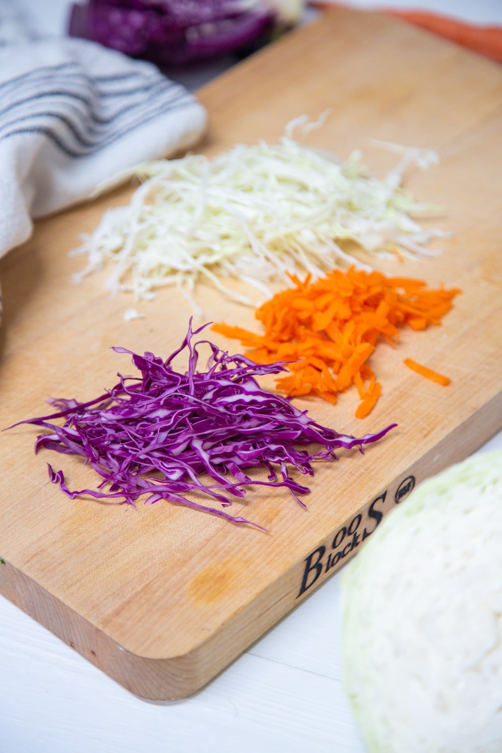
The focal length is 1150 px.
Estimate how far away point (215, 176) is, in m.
0.800
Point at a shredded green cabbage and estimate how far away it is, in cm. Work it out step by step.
Location: (256, 218)
Edge pixels: (75, 252), (430, 206)
Apparent size = √((430 - 75)² + (252 - 206)²) = 358 px
Real size ≈ 24.0 cm
Depth = focal length · real size / apparent size = 1150 · 24.0 / 358 = 77.1 cm
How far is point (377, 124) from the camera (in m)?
0.896
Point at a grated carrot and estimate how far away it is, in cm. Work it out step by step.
Location: (339, 331)
Edge pixels: (251, 355), (457, 292)
Apparent size = √((457 - 251)² + (355 - 292)²) = 215 px
Real size ≈ 12.6 cm
Depth = focal length · real size / apparent size = 1150 · 12.6 / 215 = 67.4 cm
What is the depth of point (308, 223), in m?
0.756
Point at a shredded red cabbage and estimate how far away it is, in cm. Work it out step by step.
Location: (189, 433)
Edge pixels: (14, 424), (393, 424)
Apparent size = 393 - 14 = 379 px
Real size ≈ 20.3 cm
Depth = focal length · real size / apparent size = 1150 · 20.3 / 379 = 61.6 cm
